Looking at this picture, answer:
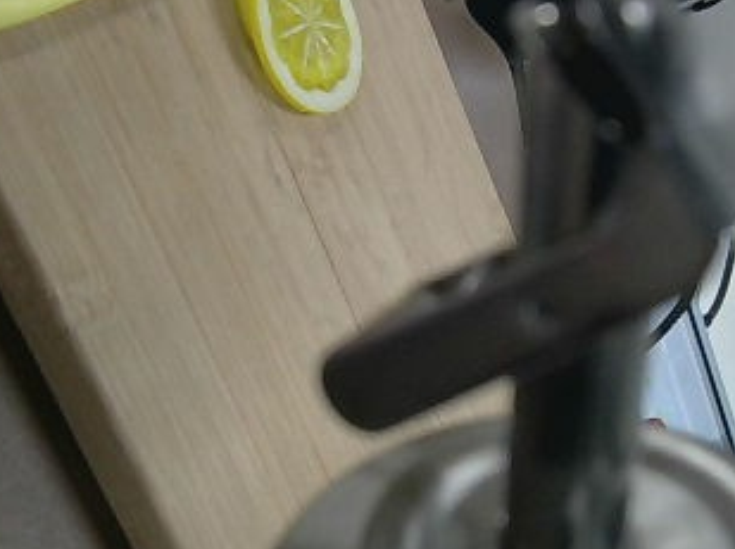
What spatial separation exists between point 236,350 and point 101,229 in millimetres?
55

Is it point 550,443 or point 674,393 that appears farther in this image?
point 674,393

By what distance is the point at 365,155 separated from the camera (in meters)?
0.394

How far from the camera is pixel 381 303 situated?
38.2cm

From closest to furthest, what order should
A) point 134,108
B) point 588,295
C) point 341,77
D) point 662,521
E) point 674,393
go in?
point 588,295 < point 662,521 < point 134,108 < point 341,77 < point 674,393

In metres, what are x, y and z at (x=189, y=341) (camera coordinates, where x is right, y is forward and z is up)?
(-0.049, 0.305, -0.018)

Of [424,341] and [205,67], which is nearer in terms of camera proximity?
[424,341]

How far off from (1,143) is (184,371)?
7.6cm

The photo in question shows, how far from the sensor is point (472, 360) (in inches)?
4.88

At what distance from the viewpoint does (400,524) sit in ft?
0.517

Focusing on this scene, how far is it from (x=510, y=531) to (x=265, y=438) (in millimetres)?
179

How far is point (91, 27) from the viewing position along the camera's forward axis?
301 mm

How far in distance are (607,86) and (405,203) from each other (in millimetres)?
290

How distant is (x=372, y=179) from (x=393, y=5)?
0.267 feet

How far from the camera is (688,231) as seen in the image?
116mm

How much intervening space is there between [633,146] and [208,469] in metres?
0.206

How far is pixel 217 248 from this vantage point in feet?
1.055

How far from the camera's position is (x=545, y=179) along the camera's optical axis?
125 mm

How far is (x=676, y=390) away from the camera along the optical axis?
830 millimetres

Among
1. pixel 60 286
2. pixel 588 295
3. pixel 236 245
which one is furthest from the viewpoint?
pixel 236 245

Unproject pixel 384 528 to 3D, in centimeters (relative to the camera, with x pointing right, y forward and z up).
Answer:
(0.2, 15.9, -3.7)

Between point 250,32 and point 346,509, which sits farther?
point 250,32

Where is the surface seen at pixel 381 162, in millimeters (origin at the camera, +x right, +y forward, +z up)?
(5, 402, 41)
